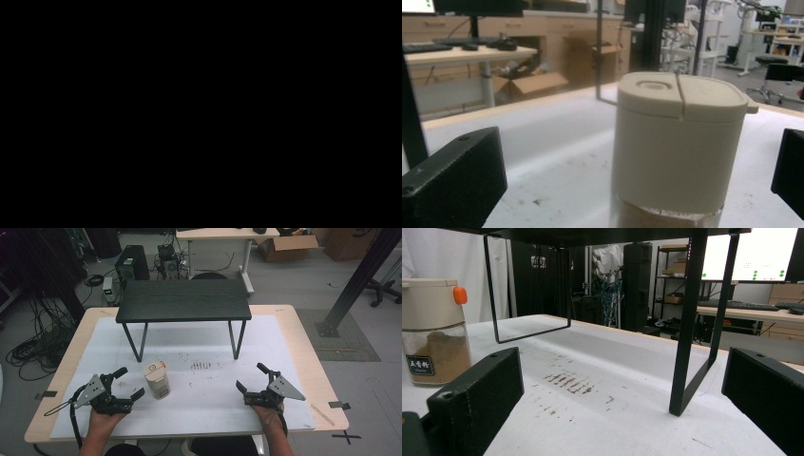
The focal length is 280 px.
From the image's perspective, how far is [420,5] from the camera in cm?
138.4

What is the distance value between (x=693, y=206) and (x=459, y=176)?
0.321ft

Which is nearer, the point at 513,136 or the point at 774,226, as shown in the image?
the point at 774,226

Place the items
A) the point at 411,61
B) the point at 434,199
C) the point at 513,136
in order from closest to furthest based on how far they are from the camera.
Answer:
the point at 434,199 → the point at 513,136 → the point at 411,61

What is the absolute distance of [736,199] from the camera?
26.0 centimetres

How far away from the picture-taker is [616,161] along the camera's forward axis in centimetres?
13.3

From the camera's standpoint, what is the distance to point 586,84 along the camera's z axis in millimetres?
2934

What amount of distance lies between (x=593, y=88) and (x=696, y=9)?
2.279m

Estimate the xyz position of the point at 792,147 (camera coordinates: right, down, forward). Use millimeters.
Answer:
(58, 10, 82)

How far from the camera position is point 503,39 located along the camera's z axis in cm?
149.0

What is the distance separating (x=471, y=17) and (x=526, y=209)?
169.0cm

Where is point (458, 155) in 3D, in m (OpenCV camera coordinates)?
(-0.037, 0.011, 0.071)

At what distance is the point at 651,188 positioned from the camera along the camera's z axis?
0.405ft

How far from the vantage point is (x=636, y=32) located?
223.3cm

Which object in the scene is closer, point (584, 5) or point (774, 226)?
point (774, 226)

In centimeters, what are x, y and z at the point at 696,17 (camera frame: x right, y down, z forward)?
(85.1, -88.3, 252.2)

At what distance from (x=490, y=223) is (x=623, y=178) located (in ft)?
0.477

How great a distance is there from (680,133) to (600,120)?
1.090 feet

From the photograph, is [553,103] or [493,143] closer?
[493,143]

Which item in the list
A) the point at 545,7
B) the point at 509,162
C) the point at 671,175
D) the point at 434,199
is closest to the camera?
the point at 434,199

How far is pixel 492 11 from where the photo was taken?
1.637 meters

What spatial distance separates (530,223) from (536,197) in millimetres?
35

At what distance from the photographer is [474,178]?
0.249 ft
